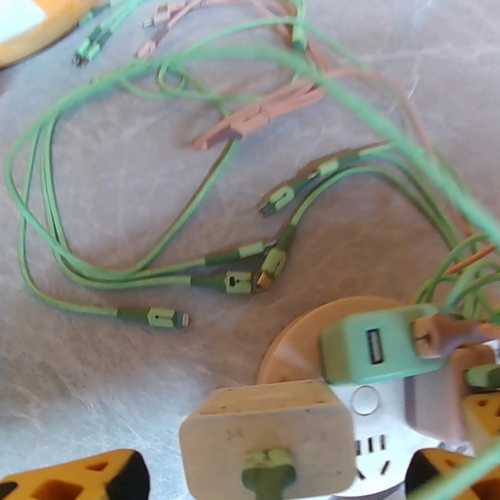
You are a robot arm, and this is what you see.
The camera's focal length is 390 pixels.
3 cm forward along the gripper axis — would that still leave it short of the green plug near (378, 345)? yes
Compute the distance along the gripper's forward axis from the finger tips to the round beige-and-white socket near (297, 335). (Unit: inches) about 3.7 in
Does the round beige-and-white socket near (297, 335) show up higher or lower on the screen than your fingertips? higher
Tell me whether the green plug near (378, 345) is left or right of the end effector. right
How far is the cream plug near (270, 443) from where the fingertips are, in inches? about 0.7 in
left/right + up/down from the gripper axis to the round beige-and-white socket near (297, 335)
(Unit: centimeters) right by 2.5 cm; down by 3.1 cm
